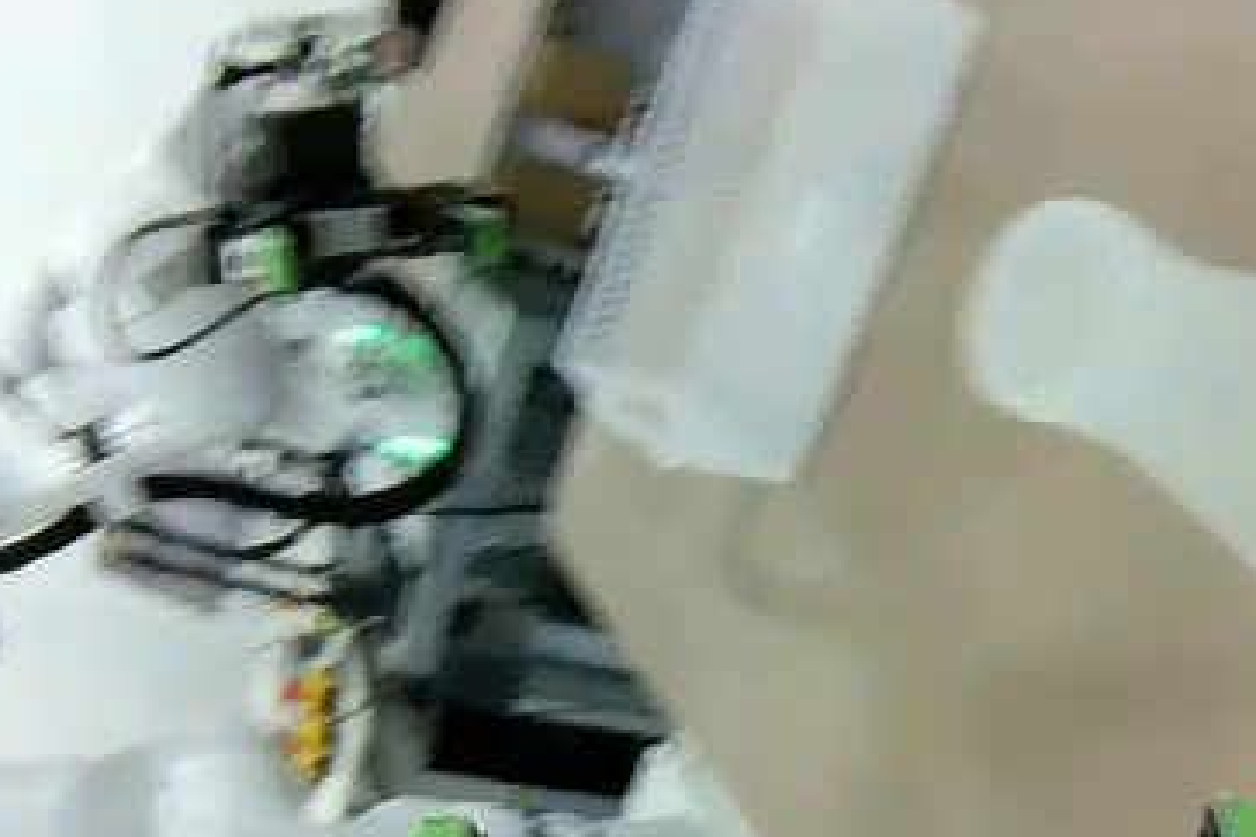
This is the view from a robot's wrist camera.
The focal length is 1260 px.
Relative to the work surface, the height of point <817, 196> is 5.2 cm.
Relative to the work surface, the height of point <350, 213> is 25.2 cm.
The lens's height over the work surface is 33.5 cm.
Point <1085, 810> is 0.0 cm above the work surface.
